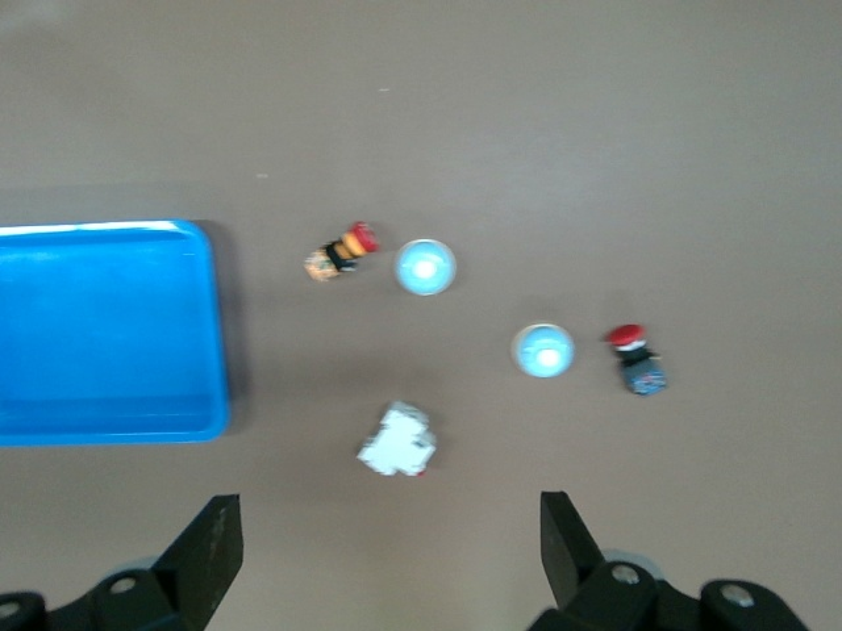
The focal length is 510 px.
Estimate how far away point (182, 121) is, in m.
0.570
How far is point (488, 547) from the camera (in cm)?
64.8
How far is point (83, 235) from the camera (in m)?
0.582
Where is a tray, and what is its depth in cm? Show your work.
Pixel: (112, 358)
Edge pixels: (109, 223), (114, 442)
Apparent span = √((114 - 109)² + (442 - 223)²) = 219 px
True span ≈ 26.2 cm
Depth = focal length · true span / apparent span = 510 · 26.2 / 219 = 61.0 cm
